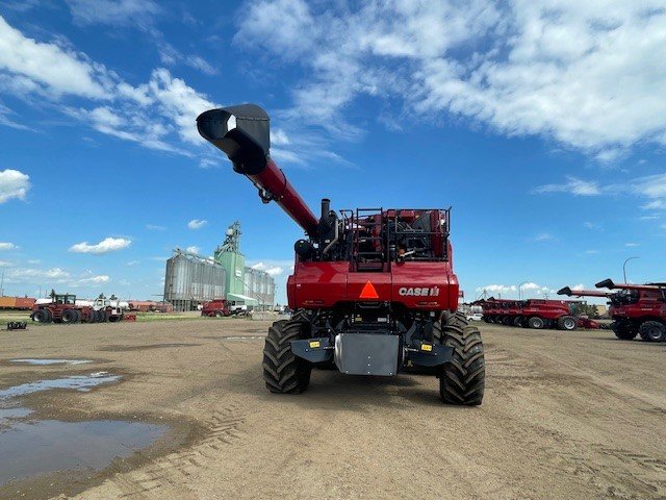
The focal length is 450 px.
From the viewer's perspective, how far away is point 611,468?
13.7 ft

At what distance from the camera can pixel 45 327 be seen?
2681 cm

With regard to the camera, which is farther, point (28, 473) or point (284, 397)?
point (284, 397)

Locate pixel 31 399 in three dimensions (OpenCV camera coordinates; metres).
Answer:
(-4.52, 2.24, 6.76)

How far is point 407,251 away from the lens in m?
7.58

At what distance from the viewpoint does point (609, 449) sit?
4758 millimetres

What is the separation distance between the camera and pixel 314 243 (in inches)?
319

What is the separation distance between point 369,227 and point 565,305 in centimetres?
3231

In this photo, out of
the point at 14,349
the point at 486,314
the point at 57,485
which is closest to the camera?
the point at 57,485

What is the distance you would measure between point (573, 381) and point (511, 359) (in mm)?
3613

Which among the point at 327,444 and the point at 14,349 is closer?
the point at 327,444

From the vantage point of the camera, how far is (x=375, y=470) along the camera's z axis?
13.1 feet

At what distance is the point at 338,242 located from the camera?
8039 mm

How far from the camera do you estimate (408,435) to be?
199 inches

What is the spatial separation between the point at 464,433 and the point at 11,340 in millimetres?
19046

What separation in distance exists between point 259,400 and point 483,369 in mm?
3318

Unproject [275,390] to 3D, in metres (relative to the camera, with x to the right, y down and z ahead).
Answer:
(-0.91, 2.21, 7.09)

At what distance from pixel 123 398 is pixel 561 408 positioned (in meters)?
6.65

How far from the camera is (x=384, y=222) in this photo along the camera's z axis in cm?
784

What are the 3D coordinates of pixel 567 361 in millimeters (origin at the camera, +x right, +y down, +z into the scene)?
(6698, 3193, 12844)

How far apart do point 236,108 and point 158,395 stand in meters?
4.84

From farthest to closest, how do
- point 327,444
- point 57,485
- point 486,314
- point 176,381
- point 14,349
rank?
point 486,314 → point 14,349 → point 176,381 → point 327,444 → point 57,485
